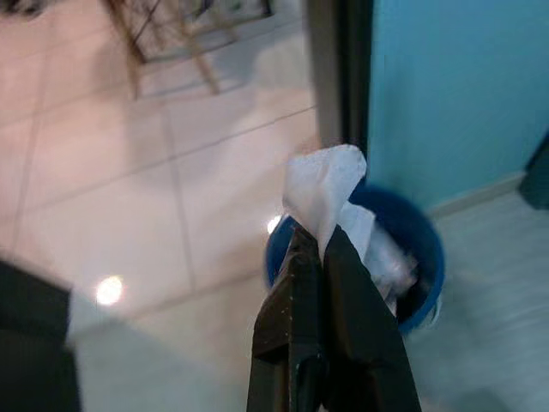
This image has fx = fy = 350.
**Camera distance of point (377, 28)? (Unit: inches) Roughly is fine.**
16 in

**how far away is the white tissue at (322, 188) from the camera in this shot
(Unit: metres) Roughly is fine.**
0.09 m

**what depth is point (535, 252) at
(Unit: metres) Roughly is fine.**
0.80 m

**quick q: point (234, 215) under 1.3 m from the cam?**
yes

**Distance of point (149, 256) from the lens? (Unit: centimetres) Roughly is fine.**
95 cm

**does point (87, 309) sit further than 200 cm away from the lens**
no

